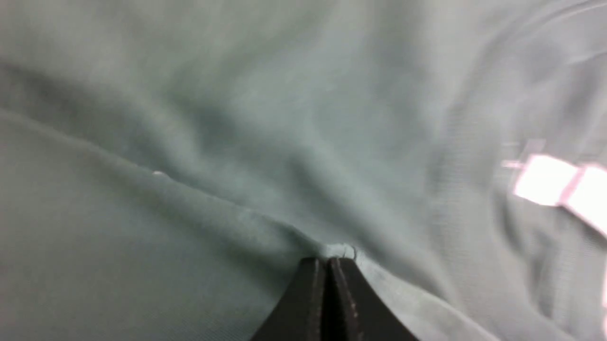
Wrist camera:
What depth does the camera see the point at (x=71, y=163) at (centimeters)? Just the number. 16.1
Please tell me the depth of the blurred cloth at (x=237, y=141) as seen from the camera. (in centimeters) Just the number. 17.4
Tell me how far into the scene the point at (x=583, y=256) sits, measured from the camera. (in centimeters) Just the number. 19.7
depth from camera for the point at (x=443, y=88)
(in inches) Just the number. 7.3
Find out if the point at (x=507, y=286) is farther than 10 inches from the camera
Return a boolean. false
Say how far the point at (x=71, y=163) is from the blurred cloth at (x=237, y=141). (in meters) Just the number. 0.061
